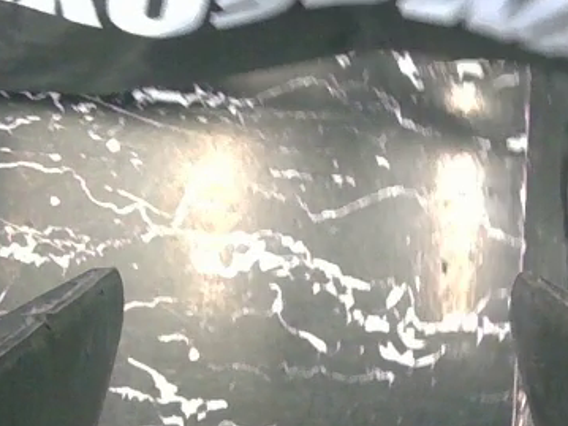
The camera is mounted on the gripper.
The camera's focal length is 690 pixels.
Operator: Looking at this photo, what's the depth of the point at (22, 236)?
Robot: 42.5 cm
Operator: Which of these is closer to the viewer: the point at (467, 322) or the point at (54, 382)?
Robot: The point at (54, 382)
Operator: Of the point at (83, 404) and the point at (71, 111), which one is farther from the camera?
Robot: The point at (71, 111)
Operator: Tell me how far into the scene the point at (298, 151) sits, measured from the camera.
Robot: 42.6 cm
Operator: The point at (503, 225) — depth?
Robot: 41.9 cm
